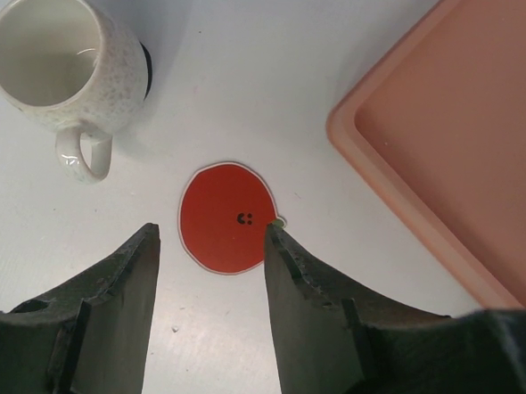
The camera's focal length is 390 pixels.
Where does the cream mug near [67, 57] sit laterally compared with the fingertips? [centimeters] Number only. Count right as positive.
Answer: -11.6
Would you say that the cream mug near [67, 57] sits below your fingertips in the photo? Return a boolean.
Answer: False
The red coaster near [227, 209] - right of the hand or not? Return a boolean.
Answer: True
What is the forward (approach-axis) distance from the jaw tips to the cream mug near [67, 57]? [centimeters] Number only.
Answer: 19.1
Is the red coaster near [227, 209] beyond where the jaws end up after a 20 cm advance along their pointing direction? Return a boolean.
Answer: False
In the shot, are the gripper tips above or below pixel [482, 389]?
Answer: Above
